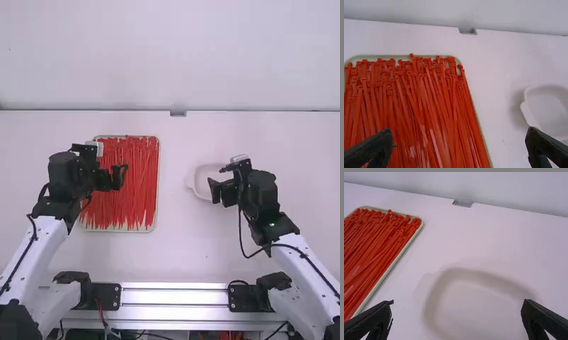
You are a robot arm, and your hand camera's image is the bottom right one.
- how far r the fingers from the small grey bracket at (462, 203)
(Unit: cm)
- 43.4 cm
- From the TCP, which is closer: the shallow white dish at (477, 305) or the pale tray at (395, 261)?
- the shallow white dish
